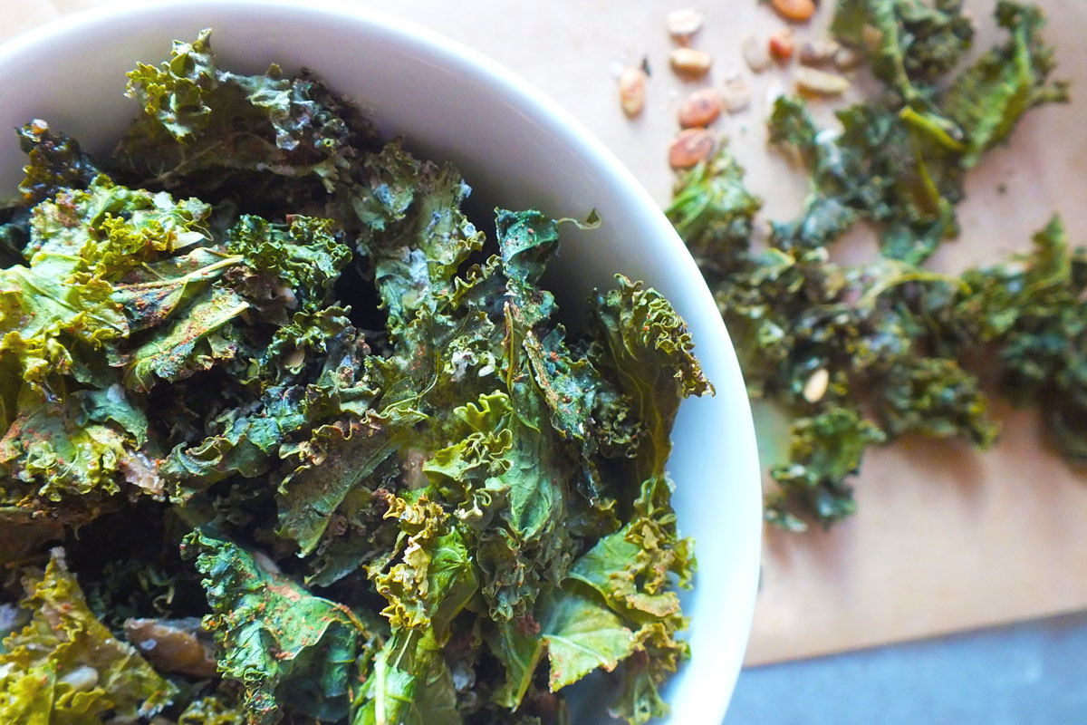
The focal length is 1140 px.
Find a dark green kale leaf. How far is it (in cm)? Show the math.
Location: (238, 132)
Opposite edges: (140, 118), (353, 154)
Apparent size = √((353 - 140)² + (154 - 118)²) = 216 px
Actual size ≈ 5.0 cm
Depth = focal length × actual size / apparent size = 1140 × 5.0 / 216 = 26.4 cm
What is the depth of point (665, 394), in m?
0.263
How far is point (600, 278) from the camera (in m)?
0.280
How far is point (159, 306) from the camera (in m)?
0.246
